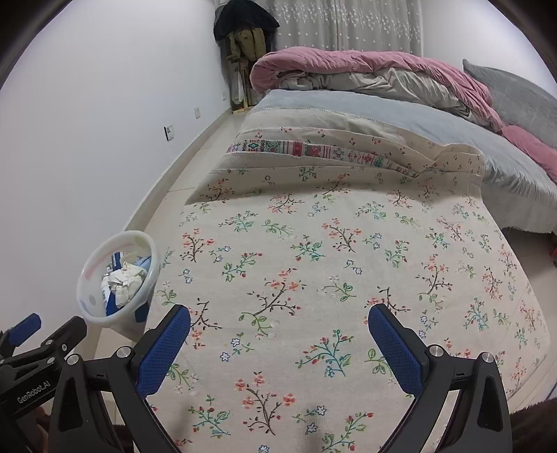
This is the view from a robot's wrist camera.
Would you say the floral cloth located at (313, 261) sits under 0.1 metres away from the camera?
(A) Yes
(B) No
(B) No
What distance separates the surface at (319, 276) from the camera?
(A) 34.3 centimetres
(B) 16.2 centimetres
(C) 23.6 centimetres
(C) 23.6 centimetres
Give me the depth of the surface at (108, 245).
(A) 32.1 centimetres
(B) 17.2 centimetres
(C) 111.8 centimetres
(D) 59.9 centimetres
(A) 32.1 centimetres
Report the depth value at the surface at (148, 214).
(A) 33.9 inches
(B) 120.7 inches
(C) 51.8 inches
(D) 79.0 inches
(A) 33.9 inches
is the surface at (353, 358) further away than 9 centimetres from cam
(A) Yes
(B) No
(A) Yes
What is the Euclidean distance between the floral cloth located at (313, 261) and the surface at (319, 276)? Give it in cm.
2.1 centimetres
